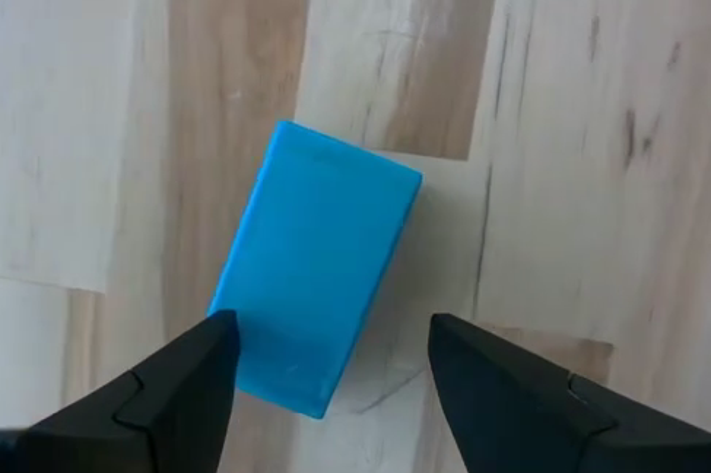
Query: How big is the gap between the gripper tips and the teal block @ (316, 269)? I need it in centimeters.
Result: 1.9 cm
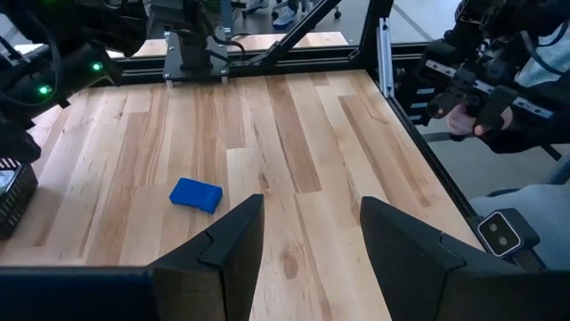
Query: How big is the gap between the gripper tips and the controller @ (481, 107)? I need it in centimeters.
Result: 36.4 cm
